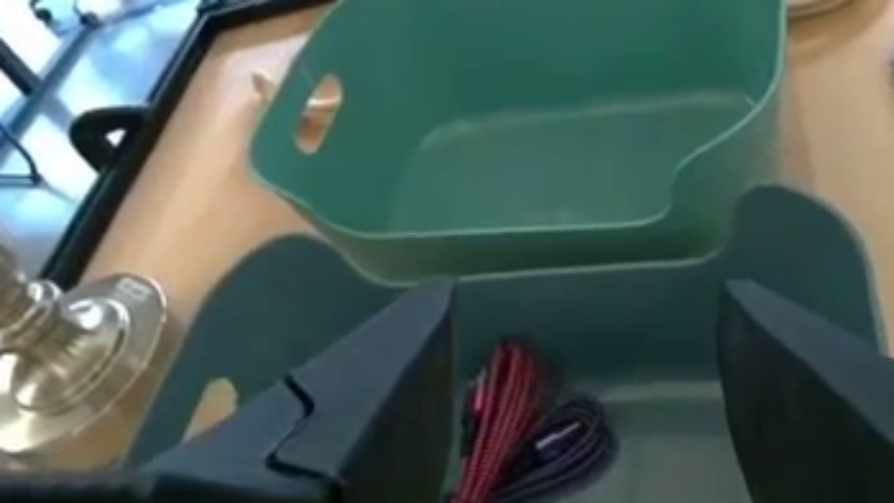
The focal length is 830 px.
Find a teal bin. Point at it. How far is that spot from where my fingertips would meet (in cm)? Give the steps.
Where the fingertips would meet: pixel (584, 315), depth ≈ 11.0 cm
Teal bin: pixel (555, 70), depth ≈ 55.8 cm
Ahead = object depth - fingertip depth = 55.8 - 11.0 = 44.8 cm
Right of the fingertips ≈ 2.2 cm
Down from the fingertips ≈ -8.7 cm
Straight-line distance = √(ahead² + right² + down²) = √(44.8² + 2.2² + (-8.7)²) = 45.7 cm
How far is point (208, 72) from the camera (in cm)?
78.9
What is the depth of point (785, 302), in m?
0.097
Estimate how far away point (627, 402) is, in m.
0.398
